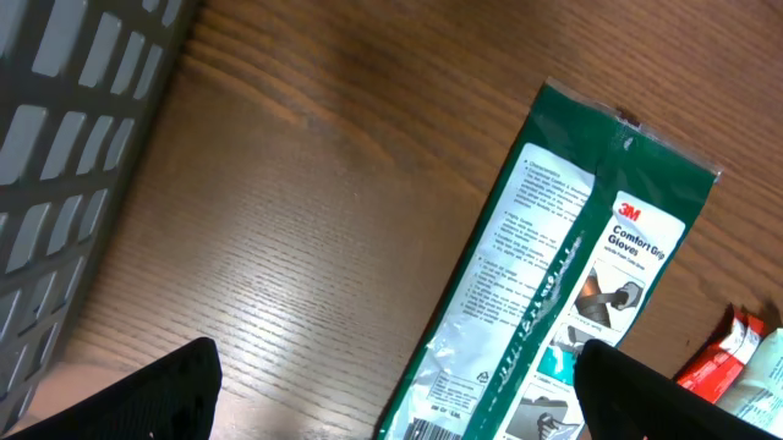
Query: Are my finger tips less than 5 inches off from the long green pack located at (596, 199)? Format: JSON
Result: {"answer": false}
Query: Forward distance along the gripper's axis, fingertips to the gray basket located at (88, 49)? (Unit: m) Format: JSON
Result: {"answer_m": 0.076}
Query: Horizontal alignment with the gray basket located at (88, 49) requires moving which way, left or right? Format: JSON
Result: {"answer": "left"}
